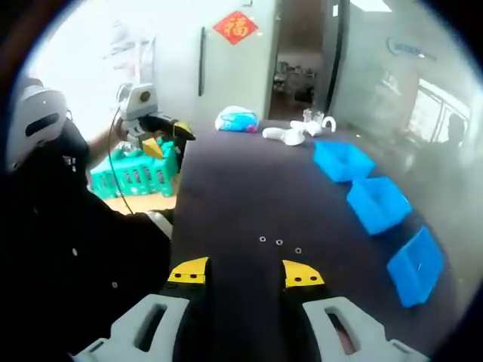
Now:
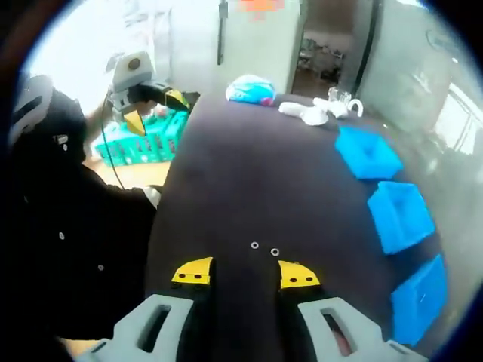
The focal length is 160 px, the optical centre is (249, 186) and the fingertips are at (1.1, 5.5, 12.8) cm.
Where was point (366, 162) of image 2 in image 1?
[341, 167]
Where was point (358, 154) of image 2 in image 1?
[333, 162]
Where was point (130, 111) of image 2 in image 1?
[148, 138]
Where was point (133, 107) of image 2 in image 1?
[149, 135]
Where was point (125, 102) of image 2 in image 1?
[139, 130]
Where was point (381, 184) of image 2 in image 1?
[355, 180]
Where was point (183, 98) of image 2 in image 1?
[189, 128]
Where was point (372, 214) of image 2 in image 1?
[352, 207]
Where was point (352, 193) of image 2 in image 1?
[333, 193]
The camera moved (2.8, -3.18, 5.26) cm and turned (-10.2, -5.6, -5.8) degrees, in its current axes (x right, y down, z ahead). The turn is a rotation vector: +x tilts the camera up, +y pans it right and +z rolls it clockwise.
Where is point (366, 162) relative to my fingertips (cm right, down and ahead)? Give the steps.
Match in image 1: (341, 167)
Lens distortion: too large to triangulate
Depth by eye ≈ 24.0 cm
Right of the camera ≈ 21.9 cm
Down from the camera ≈ -4.4 cm
From the fingertips = (right, down, depth) - fingertips = (21.9, -4.4, 24.0) - (1.1, 5.5, 12.8) = (20.8, -9.9, 11.2) cm
Is that point where the fingertips would close? no
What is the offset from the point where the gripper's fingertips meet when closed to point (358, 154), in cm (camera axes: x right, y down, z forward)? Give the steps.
Match in image 1: (333, 162)
Lens distortion: too large to triangulate
Depth by eye ≈ 26.0 cm
Right of the camera ≈ 21.4 cm
Down from the camera ≈ -6.2 cm
From the fingertips = (right, down, depth) - fingertips = (21.4, -6.2, 26.0) - (1.1, 5.5, 12.8) = (20.3, -11.7, 13.2) cm
Is that point where the fingertips would close? no
